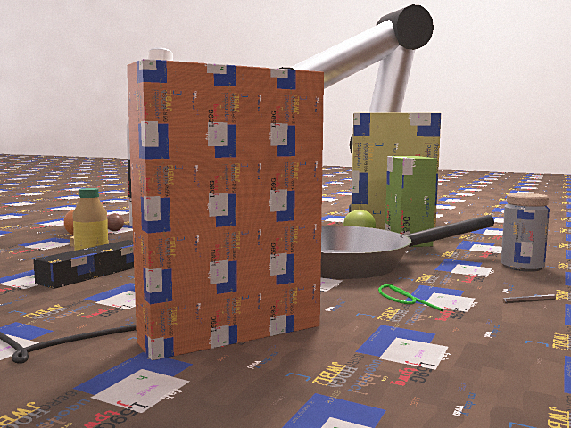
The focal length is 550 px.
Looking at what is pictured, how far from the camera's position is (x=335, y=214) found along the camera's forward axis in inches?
58.24

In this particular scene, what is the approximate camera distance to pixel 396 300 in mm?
716

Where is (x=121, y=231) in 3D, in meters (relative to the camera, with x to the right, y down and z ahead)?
(-0.361, 0.038, 1.211)

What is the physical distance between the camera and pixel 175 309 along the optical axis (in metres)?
0.535

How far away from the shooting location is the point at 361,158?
1.217 m

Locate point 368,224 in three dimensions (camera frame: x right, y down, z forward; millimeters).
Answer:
(168, 21, 1104)

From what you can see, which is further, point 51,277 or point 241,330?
point 51,277

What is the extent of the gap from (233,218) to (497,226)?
929 millimetres

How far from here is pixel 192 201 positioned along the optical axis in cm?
52.9

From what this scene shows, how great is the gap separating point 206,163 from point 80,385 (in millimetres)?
229

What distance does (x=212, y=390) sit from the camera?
0.469 meters

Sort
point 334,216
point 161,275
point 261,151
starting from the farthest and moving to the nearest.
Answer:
point 334,216
point 261,151
point 161,275

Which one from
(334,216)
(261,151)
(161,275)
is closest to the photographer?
(161,275)

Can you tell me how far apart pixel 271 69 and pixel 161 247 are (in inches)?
8.16

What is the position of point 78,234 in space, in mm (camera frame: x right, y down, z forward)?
(-334, 32, 883)

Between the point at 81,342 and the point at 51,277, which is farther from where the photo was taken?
the point at 51,277

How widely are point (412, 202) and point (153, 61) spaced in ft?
2.216

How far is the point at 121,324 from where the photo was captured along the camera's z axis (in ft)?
2.068

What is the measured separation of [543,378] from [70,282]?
618 mm

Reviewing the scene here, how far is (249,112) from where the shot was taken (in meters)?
0.547

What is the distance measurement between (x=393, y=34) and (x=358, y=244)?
1.927 ft

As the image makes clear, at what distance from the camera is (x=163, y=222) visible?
1.697 ft
